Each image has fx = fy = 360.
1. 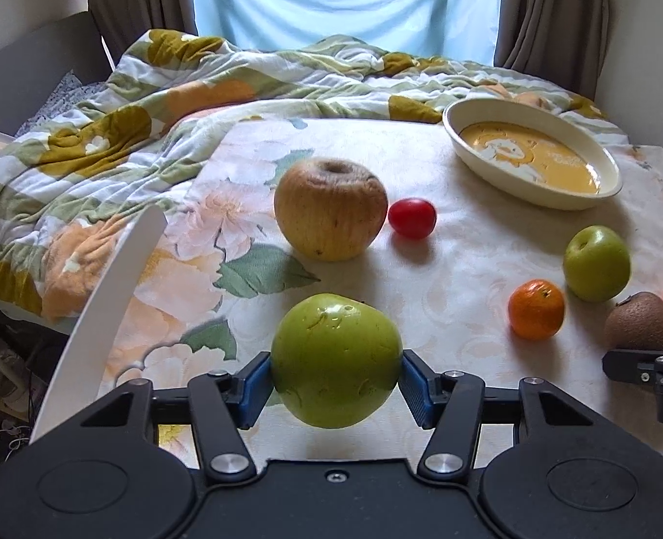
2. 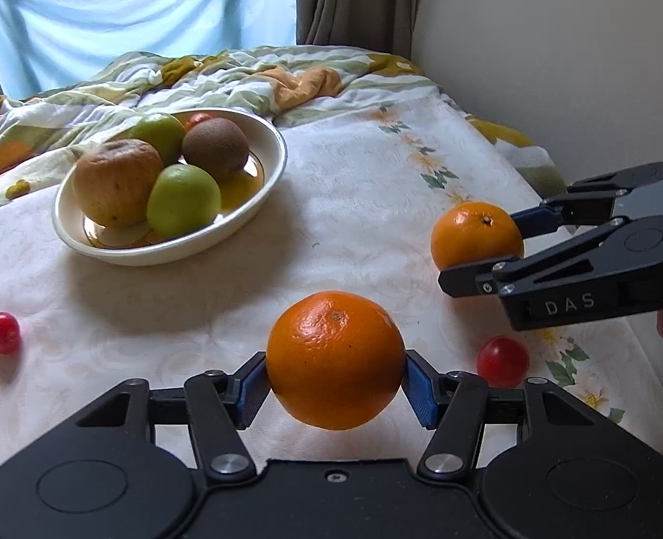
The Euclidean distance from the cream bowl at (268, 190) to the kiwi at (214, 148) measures 7 cm.
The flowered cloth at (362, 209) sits 27 cm from the camera.
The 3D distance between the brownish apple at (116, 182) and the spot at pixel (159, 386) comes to 13 cm.
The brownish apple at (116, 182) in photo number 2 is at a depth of 20 cm.
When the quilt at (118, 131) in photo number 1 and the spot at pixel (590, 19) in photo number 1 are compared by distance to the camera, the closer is the quilt at (118, 131) in photo number 1.
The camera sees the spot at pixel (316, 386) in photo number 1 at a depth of 12 cm.
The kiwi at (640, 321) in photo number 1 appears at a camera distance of 15 cm.
